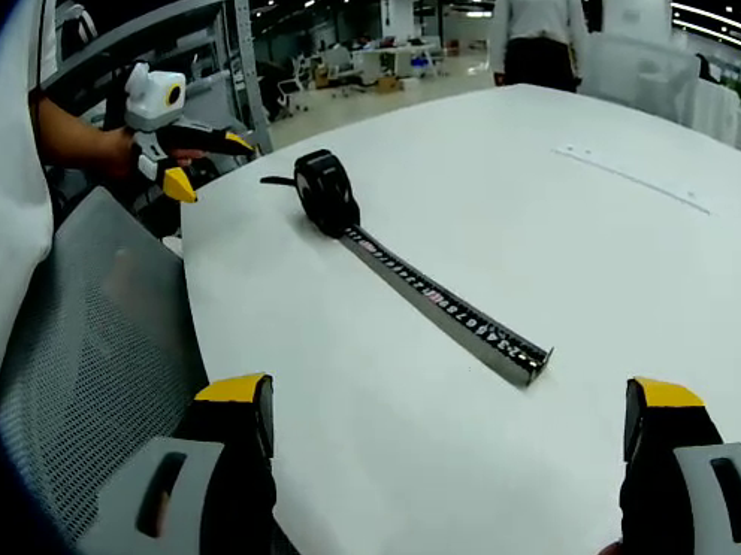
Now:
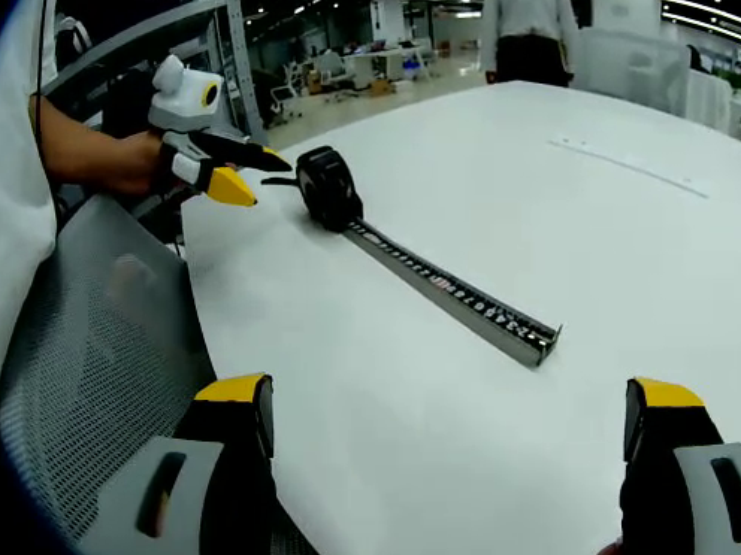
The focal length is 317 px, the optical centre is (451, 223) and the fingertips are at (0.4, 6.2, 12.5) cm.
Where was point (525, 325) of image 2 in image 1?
[516, 345]
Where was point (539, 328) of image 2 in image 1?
[530, 348]
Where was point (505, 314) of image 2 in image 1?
[497, 332]
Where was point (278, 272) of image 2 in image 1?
[274, 273]
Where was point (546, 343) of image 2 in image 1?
[536, 365]
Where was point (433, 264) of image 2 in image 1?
[427, 277]
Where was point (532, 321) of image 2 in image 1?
[524, 341]
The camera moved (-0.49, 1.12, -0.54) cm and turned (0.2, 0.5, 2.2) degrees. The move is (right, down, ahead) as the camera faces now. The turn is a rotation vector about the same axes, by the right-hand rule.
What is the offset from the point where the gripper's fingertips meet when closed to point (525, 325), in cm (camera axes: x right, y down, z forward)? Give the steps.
Match in image 1: (516, 345)
Lens distortion: too large to triangulate
Depth ~ 21.0 cm
Right of the camera ~ 5.2 cm
Down from the camera ~ 7.2 cm
Offset = (right, down, depth) - fingertips = (5.2, 7.2, 21.0) - (0.4, 6.2, 12.5) = (4.8, 1.0, 8.5) cm
Between the fingers? no
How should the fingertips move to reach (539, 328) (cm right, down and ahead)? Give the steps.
Match in image 1: (530, 348)
Lens distortion: too large to triangulate
Depth ~ 20.6 cm
Right of the camera ~ 6.1 cm
Down from the camera ~ 7.3 cm
Offset = (right, down, depth) - fingertips = (6.1, 7.3, 20.6) - (0.4, 6.2, 12.5) = (5.7, 1.1, 8.1) cm
Between the fingers? no
